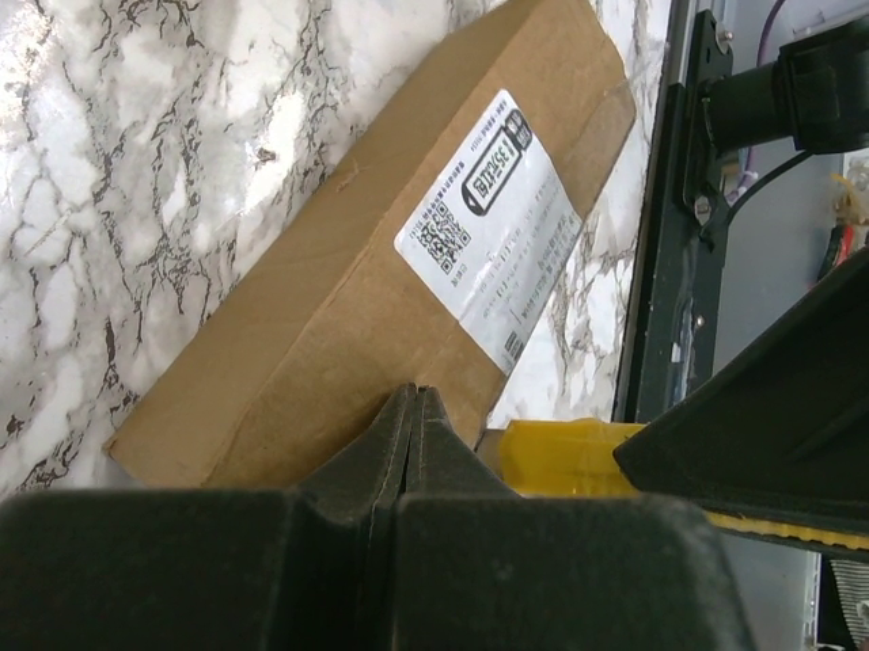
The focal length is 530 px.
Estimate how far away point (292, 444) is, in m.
0.12
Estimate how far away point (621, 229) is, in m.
0.38
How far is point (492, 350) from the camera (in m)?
0.17
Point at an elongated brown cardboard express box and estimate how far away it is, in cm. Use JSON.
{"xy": [412, 274], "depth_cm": 14.9}
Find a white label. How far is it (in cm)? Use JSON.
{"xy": [490, 236], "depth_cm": 17.0}
